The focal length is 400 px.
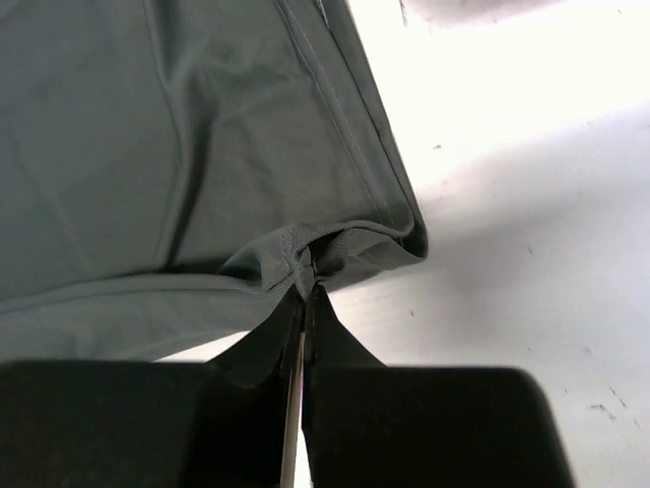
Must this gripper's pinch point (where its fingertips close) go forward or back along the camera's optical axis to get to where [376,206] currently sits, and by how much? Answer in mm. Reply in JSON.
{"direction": "forward", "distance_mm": 78}

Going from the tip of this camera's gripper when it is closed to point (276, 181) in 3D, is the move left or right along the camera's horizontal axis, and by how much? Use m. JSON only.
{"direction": "left", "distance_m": 0.023}

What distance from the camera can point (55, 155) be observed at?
28.7cm

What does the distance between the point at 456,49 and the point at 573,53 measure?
5.2cm

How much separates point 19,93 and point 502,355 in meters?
0.369

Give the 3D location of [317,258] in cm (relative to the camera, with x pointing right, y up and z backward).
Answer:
(-0.3, -0.3, -15.5)

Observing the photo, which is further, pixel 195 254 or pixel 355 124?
pixel 195 254

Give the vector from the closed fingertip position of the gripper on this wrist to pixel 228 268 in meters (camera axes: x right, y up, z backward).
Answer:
(-0.059, 0.004, -0.116)

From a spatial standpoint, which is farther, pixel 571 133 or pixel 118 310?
pixel 118 310

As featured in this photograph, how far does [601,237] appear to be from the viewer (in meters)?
0.200

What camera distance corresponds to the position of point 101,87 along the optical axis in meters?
0.259

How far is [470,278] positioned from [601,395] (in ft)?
0.332

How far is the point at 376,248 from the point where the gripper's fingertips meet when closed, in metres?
0.080

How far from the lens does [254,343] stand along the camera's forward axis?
3.53 inches

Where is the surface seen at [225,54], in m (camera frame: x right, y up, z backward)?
(-0.057, 0.113, -0.228)

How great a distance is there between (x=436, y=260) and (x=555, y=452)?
0.205 metres

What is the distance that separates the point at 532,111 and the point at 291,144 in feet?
0.418

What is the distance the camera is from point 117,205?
11.18 inches

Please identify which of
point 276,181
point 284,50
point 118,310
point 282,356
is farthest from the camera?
point 118,310

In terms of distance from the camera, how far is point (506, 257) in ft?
0.713

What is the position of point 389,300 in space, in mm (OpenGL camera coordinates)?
(39, -31, -245)

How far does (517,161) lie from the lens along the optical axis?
0.660 ft

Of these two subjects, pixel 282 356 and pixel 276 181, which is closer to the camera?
pixel 282 356

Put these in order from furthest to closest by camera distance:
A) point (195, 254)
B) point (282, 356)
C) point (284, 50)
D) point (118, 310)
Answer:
1. point (118, 310)
2. point (195, 254)
3. point (284, 50)
4. point (282, 356)

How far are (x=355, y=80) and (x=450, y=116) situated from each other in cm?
5.3

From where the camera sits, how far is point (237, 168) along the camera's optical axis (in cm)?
24.7

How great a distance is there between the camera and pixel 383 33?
20.1cm
